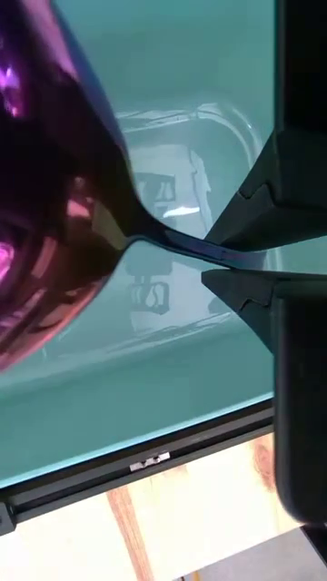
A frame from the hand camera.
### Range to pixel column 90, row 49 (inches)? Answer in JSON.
{"estimate_in": 5.1}

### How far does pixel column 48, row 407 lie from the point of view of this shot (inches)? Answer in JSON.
{"estimate_in": 6.4}

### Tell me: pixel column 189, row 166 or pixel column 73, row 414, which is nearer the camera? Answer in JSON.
{"estimate": "pixel column 73, row 414"}

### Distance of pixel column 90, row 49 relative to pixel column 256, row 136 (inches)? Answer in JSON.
{"estimate_in": 4.4}

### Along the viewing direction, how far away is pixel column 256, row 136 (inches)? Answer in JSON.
{"estimate_in": 7.5}

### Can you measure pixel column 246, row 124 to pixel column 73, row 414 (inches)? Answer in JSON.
{"estimate_in": 8.0}

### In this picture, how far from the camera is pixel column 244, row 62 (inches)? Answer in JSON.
{"estimate_in": 6.2}

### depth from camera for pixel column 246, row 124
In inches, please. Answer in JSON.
{"estimate_in": 7.5}

